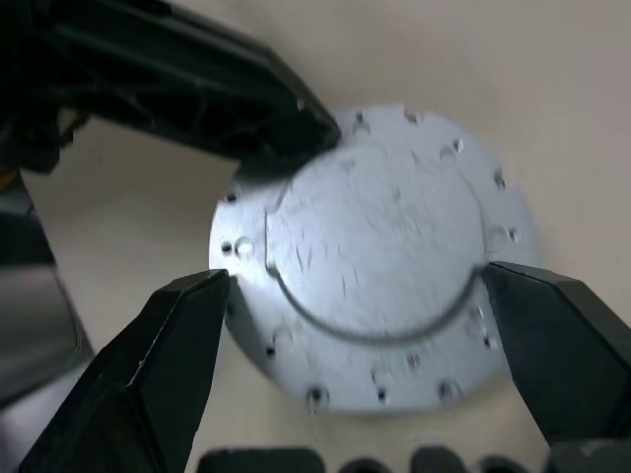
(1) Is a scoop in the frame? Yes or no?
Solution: No.
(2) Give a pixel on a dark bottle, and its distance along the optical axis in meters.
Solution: This image doesn't seem to have a dark bottle in it.
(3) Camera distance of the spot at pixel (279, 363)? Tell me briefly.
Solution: Close to 0.094 metres.
